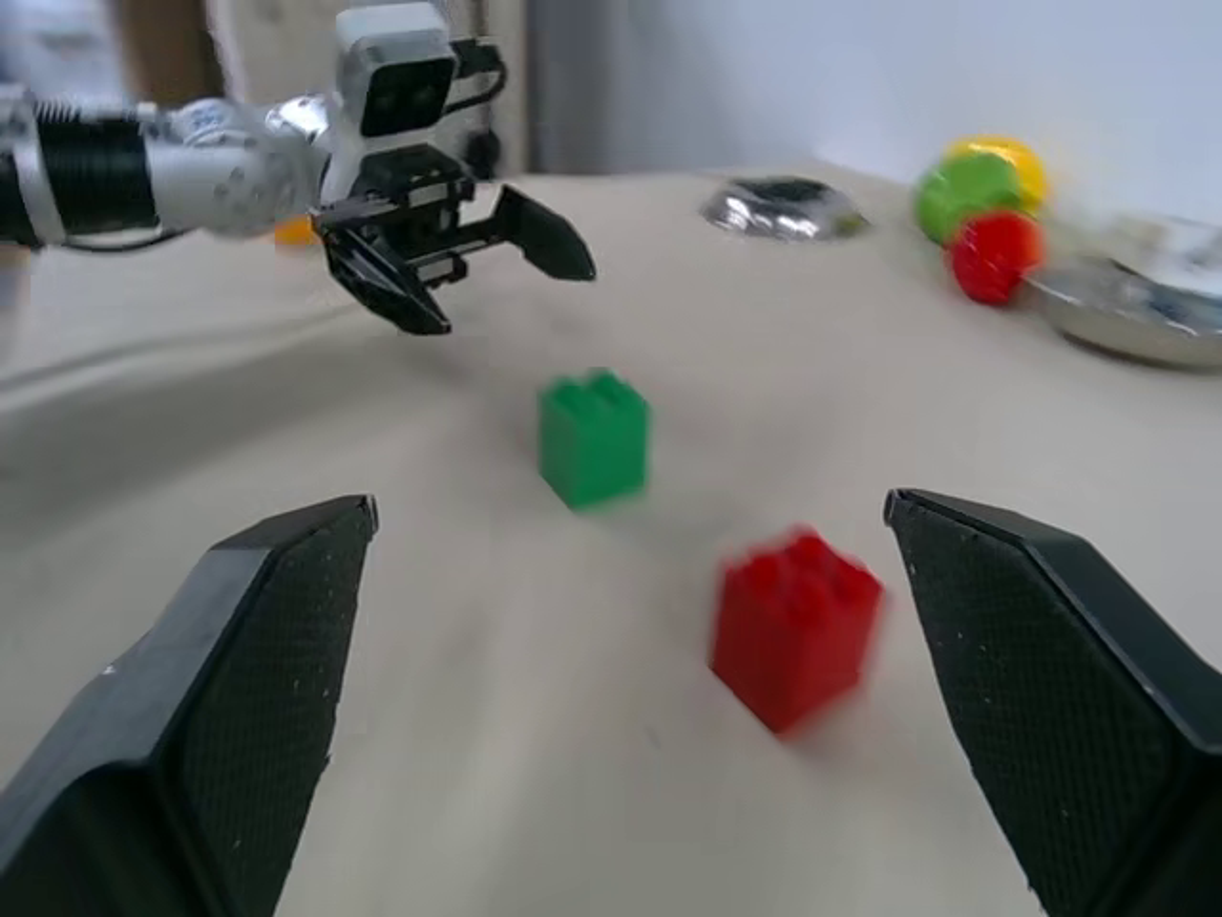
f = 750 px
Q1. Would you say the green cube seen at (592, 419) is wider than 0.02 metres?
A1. yes

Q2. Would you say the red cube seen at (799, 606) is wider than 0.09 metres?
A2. no

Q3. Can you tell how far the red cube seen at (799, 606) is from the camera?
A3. The depth is 18.2 centimetres.

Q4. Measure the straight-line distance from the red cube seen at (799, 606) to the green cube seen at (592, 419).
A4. Estimated: 11.1 centimetres.

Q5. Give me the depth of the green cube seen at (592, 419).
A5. 26.8 centimetres or so.

